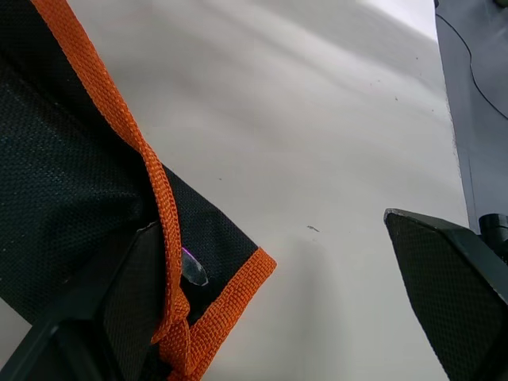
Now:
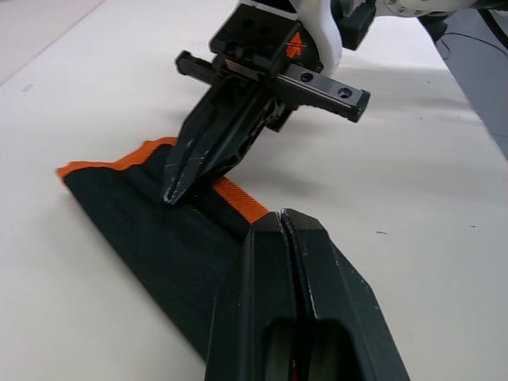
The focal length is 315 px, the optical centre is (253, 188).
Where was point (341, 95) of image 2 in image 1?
moved
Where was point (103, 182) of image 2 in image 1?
out of view
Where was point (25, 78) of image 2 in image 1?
out of view
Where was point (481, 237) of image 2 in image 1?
hidden
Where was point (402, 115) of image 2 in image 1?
[378, 86]
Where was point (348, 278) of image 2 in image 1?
on the gripper
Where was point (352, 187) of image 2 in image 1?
[295, 160]
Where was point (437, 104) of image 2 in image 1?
[417, 86]
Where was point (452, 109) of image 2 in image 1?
[429, 98]
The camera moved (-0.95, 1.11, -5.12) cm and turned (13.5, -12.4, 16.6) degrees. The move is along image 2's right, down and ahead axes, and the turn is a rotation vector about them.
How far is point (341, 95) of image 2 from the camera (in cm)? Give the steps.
Match in image 1: it moved, so can't triangulate
Estimated depth ≈ 15.0 cm
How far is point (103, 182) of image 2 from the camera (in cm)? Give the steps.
Match in image 1: out of view, so can't triangulate
Estimated depth ≈ 16.4 cm
